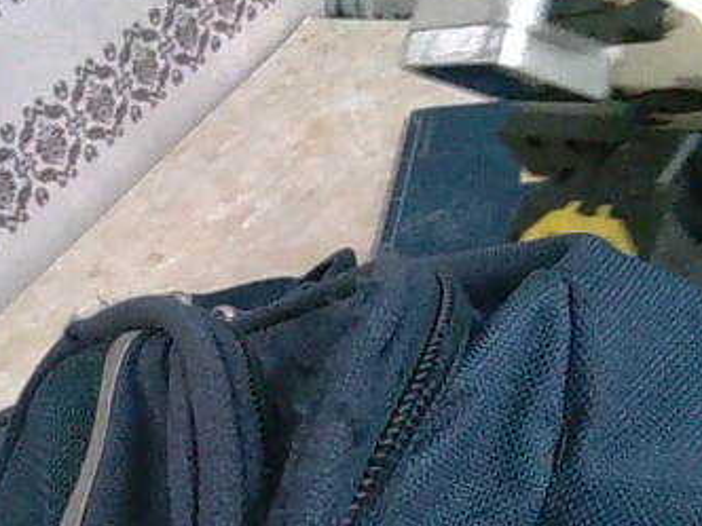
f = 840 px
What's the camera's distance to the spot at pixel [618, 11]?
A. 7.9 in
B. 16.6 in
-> A.
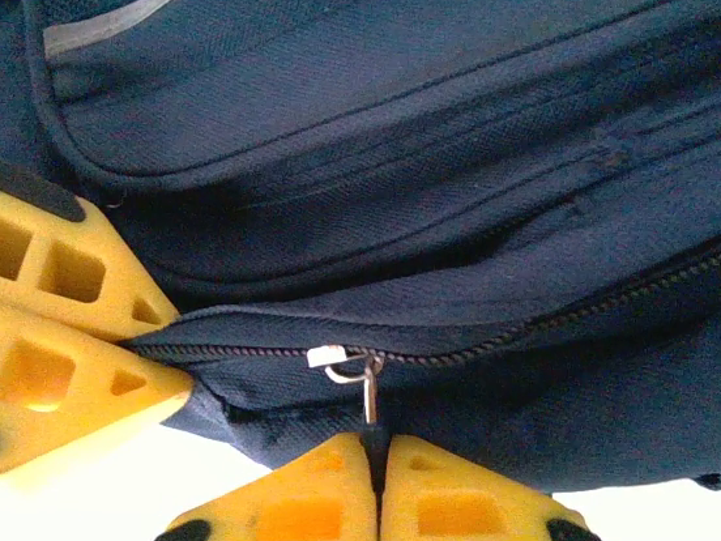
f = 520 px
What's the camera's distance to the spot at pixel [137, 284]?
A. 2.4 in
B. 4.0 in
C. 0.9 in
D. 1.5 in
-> B.
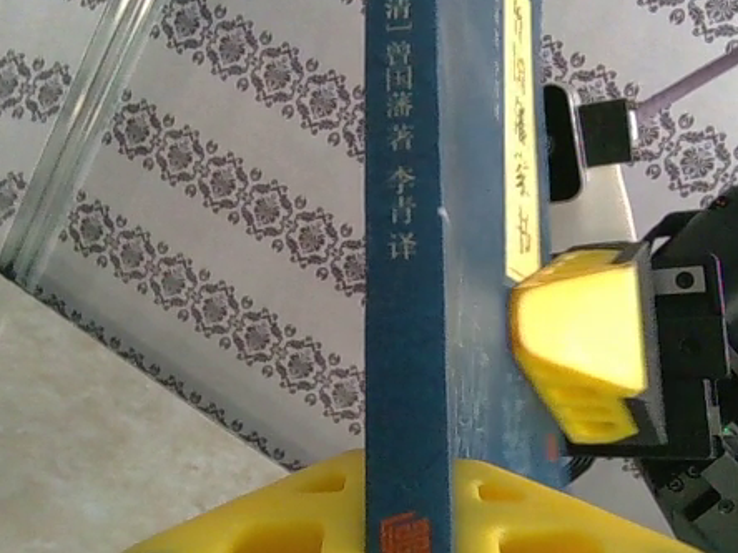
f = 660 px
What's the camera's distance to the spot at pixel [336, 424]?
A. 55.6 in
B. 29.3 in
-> B.
